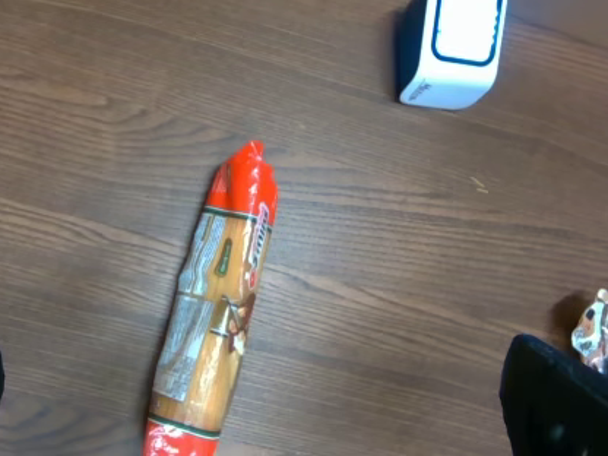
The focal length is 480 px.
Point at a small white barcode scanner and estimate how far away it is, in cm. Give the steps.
Location: (449, 38)
Edge pixels: (398, 31), (501, 47)
Apparent size = sqrt((501 - 398)^2 + (47 - 31)^2) = 104 px
Real size: about 10.6 cm
Depth = focal length * real size / apparent size = 480 * 10.6 / 104 = 48.9 cm
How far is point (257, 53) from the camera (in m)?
0.510
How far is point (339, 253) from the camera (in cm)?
47.8
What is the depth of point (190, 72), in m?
0.490
